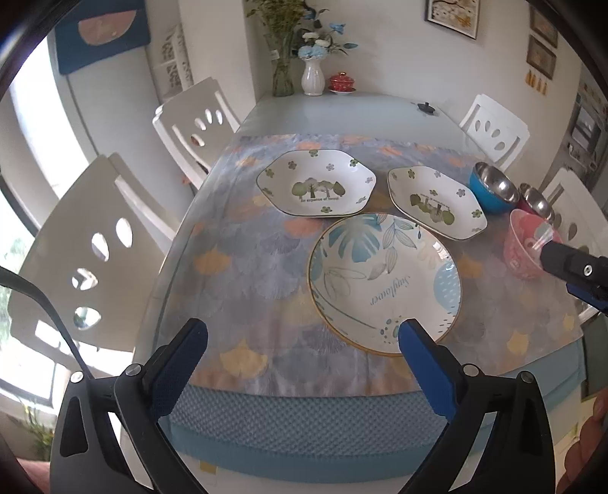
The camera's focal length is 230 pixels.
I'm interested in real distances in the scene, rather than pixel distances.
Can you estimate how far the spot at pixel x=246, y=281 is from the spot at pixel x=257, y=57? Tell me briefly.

Close to 33.2 inches.

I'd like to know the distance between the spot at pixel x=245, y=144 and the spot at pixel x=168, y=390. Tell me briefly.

Straight line: 22.5 inches.

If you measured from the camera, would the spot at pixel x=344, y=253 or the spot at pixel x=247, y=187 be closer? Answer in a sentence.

The spot at pixel x=344, y=253 is closer.

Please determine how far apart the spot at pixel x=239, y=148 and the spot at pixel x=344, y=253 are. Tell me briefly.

About 15.4 inches, straight-line.

